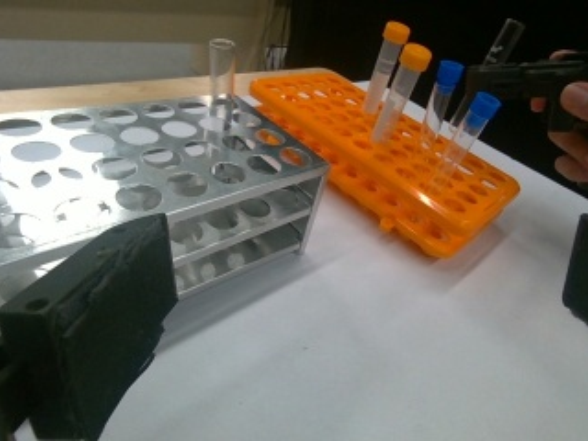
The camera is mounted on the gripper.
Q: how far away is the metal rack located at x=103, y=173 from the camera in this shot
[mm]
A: Around 187 millimetres.
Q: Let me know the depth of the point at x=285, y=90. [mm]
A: The point at x=285, y=90 sits about 383 millimetres away.
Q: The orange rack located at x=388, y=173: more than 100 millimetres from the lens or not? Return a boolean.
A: True
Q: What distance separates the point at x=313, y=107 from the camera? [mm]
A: It's about 364 millimetres away.
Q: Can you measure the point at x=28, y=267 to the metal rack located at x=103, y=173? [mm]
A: Looks like 55 millimetres.
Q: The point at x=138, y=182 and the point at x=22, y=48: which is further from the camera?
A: Farther: the point at x=22, y=48
